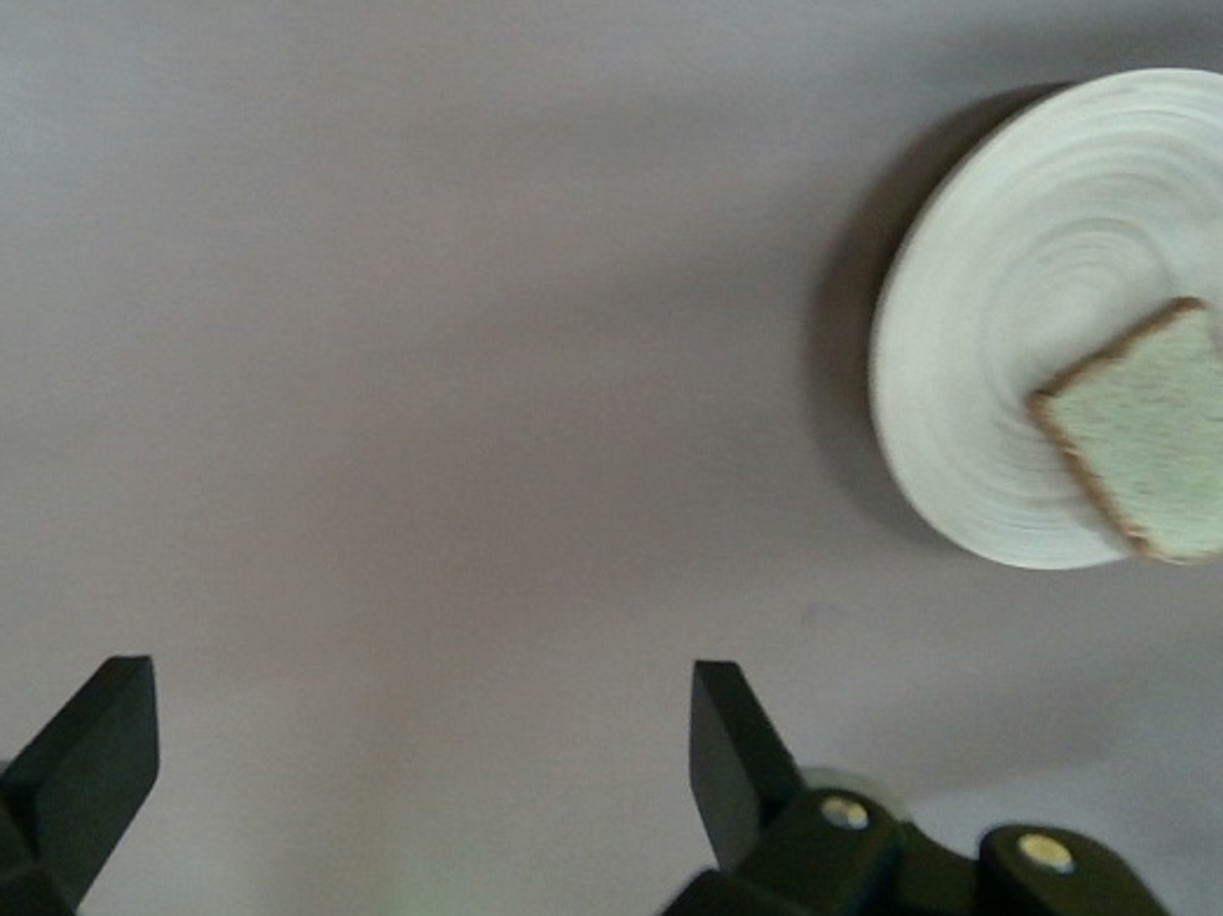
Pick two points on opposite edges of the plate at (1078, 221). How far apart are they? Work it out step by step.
Actual size ≈ 28.3 cm
Edges: (963, 544), (1134, 72)
Apparent size = sqrt((1134 - 963)^2 + (544 - 72)^2) = 502 px
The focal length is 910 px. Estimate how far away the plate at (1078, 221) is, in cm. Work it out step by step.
Depth = focal length * actual size / apparent size = 910 * 28.3 / 502 = 51.3 cm
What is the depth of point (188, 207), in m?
0.464
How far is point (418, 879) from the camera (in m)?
0.612
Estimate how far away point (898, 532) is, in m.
0.591
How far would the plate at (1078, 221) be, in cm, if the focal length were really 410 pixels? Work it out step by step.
Depth = focal length * actual size / apparent size = 410 * 28.3 / 502 = 23.1 cm
